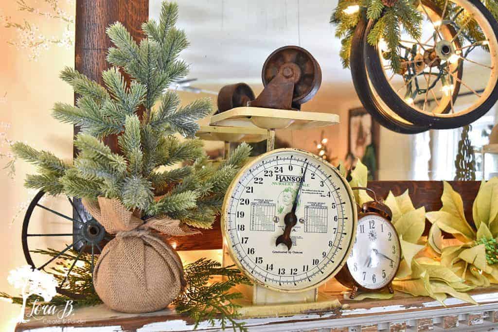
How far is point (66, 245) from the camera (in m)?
1.06
